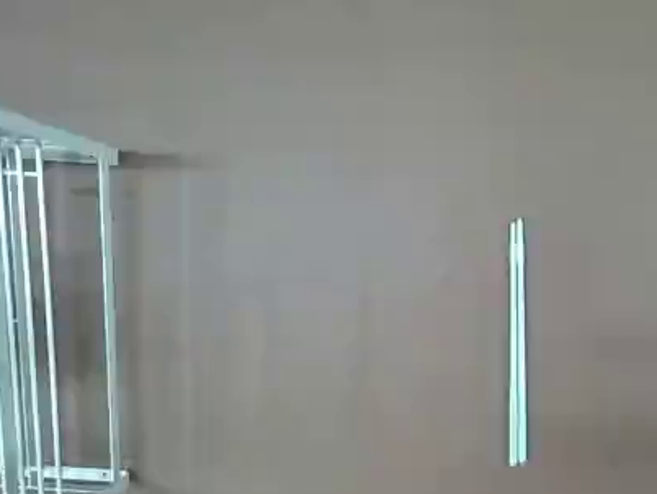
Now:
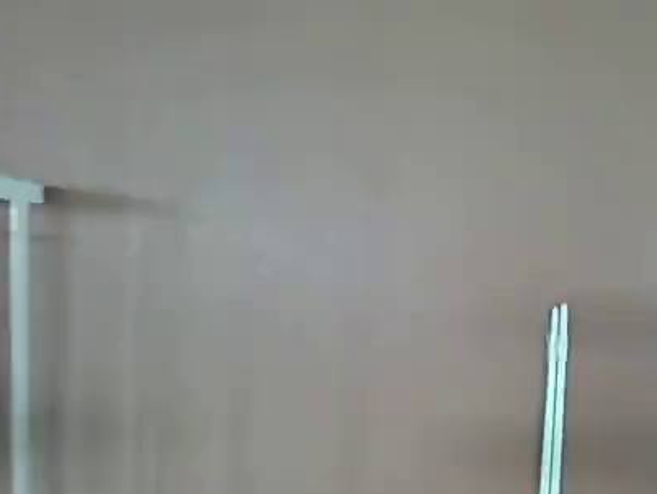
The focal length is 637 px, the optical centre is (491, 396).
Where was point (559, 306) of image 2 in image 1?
[516, 221]
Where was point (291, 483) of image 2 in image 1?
[315, 375]
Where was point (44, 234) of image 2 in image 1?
[122, 188]
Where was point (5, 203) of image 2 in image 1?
[90, 168]
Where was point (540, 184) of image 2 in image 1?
[495, 126]
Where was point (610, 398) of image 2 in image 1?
[562, 293]
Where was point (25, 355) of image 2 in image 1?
[108, 285]
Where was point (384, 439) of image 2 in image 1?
[386, 336]
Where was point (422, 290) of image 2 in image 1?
[409, 215]
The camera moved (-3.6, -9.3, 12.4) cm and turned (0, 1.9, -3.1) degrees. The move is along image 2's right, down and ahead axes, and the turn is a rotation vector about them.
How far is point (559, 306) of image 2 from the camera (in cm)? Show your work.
Same point in image 1: (516, 221)
Lens distortion: small
Corrected for the turn = (516, 221) rotated by (0, -1.9, 3.1) degrees = (504, 222)
Shift in y = 222 - 306 = -84 px
Pixels from centre = 222 - 396 = -174 px
Depth = (focal length * move down - pixels from centre * move ahead) / shift = (637 * (-9.3) - (-174) * 12.4) / (-84) = (-5924.1 - (-2157.6)) / (-84) = -3766.5 / (-84) = 44.8 cm
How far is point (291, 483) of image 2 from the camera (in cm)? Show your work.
Same point in image 1: (315, 375)
Lens distortion: small
Corrected for the turn = (315, 375) rotated by (0, -1.9, 3.1) degrees = (293, 365)
Shift in y = 365 - 483 = -118 px
Pixels from centre = 365 - 396 = -31 px
Depth = (focal length * move down - pixels from centre * move ahead) / shift = (637 * (-9.3) - (-31) * 12.4) / (-118) = (-5924.1 - (-384.4)) / (-118) = -5539.7 / (-118) = 46.9 cm
